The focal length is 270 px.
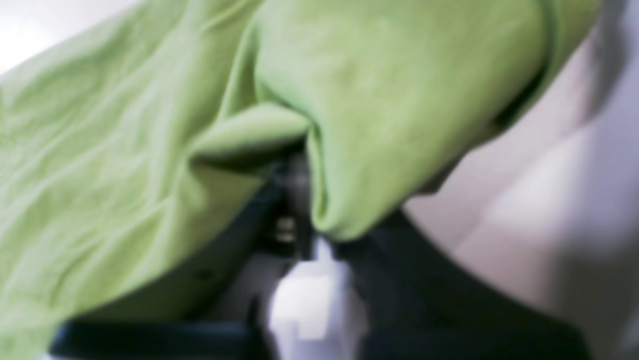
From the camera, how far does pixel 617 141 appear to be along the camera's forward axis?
9.6 cm

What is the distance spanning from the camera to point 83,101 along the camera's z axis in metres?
0.168

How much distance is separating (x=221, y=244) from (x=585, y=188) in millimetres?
124

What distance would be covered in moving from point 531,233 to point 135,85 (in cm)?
21.1

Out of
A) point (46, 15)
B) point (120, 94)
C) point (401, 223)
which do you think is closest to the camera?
point (401, 223)

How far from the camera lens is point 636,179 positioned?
0.093 m

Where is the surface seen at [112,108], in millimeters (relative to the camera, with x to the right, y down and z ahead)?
(-125, -43, 163)

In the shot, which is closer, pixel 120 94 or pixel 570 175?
pixel 570 175

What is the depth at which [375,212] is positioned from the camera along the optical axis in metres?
0.081

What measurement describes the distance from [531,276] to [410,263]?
0.222ft

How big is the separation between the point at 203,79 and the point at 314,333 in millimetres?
133

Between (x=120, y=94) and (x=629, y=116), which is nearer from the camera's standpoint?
(x=629, y=116)

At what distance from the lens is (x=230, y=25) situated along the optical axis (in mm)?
145

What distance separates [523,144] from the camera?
0.105 metres

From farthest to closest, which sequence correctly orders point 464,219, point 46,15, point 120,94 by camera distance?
point 46,15
point 120,94
point 464,219

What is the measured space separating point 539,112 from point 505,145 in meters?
0.018

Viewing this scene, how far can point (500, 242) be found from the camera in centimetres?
10.2

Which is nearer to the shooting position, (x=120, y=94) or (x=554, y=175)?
(x=554, y=175)

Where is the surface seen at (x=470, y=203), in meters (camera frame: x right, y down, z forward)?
(0.059, 0.009, 0.107)

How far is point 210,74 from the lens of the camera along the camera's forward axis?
0.142m

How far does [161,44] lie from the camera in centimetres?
15.9

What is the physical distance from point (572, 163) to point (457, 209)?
0.141 feet

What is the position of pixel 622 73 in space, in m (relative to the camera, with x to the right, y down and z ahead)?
(0.112, -0.039, 0.099)
